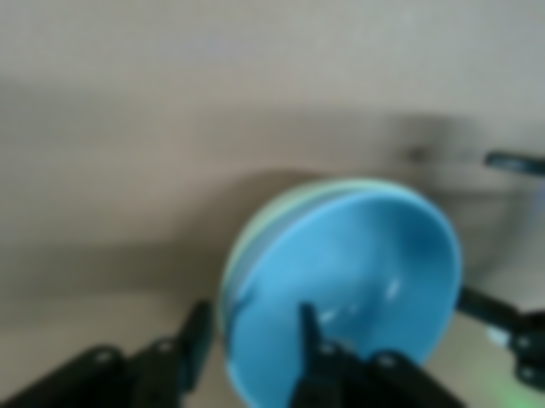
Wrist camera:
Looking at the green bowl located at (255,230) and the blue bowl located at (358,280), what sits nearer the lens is the green bowl.
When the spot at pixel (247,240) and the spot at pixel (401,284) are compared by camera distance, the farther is the spot at pixel (401,284).
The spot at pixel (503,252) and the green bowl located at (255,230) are 22 centimetres apart.
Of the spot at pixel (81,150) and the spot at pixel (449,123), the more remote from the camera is the spot at pixel (449,123).
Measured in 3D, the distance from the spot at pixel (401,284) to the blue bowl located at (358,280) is 3 centimetres.
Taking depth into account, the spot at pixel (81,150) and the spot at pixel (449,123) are 21 centimetres apart.
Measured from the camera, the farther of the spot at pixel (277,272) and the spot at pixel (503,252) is the spot at pixel (503,252).
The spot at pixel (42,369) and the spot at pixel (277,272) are 17 centimetres apart.
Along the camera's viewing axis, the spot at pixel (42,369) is 21 centimetres out.
